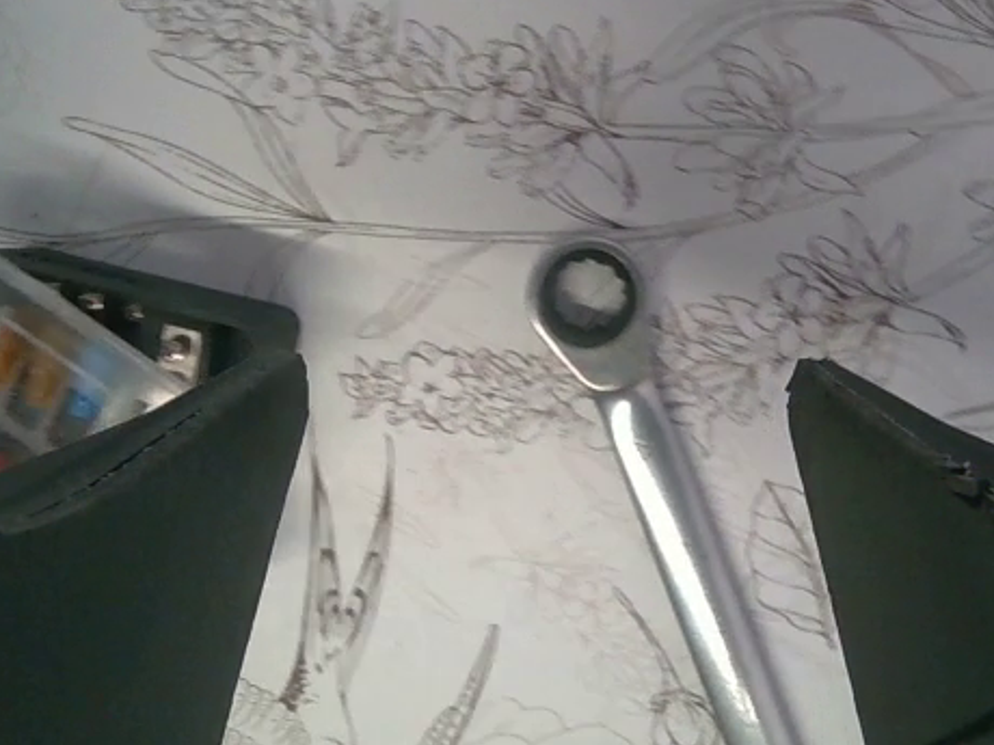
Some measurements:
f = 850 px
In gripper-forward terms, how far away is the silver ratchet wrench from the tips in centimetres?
6.3 cm from the fingertips.
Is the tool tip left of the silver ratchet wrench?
yep
